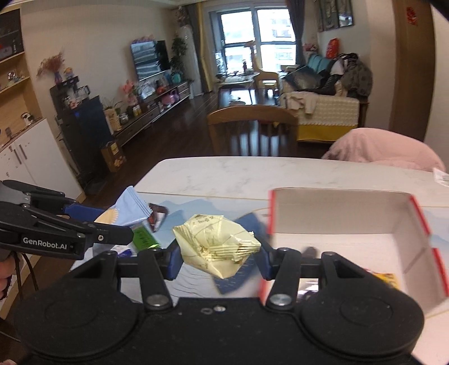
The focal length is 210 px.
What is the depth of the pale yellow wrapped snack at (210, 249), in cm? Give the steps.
True size ≈ 3.5 cm
Edge pixels: (200, 269), (227, 218)
Apparent size = √((227 − 200)² + (269 − 218)²) = 58 px
Depth = focal length × true size / apparent size = 210 × 3.5 / 58 = 12.7 cm
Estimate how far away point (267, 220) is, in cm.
42.3
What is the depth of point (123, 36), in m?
2.388
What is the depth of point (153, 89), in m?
3.369
